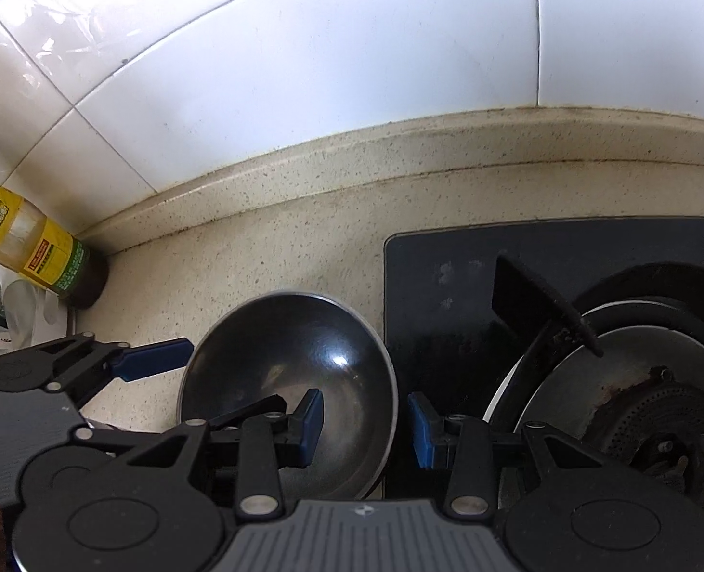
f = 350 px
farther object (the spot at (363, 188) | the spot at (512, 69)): The spot at (363, 188)
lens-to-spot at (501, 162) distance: 24.2cm
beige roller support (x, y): Beige roller support not visible
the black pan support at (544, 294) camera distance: 11.9cm
